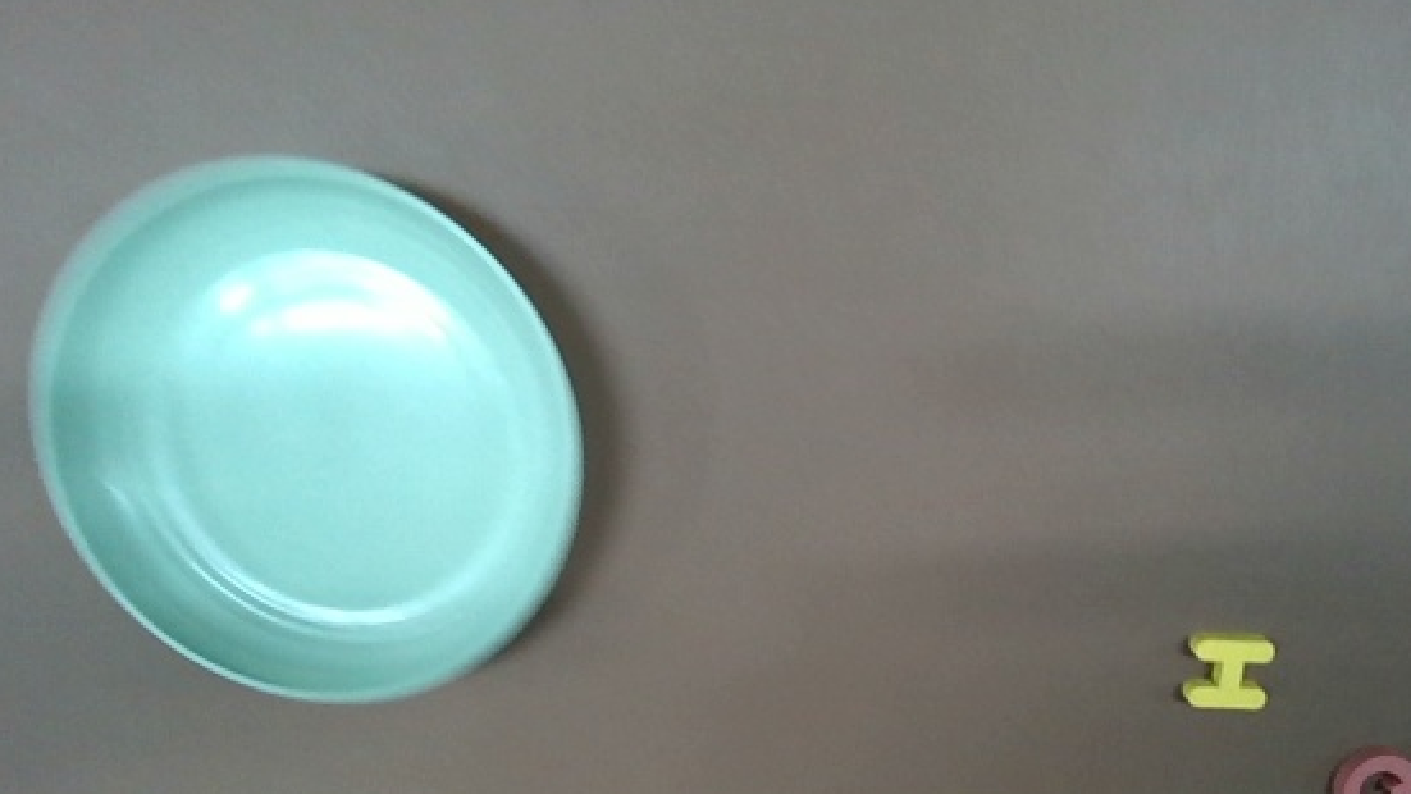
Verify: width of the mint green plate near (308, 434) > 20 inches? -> no
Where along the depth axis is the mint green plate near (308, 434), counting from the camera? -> about 381 millimeters
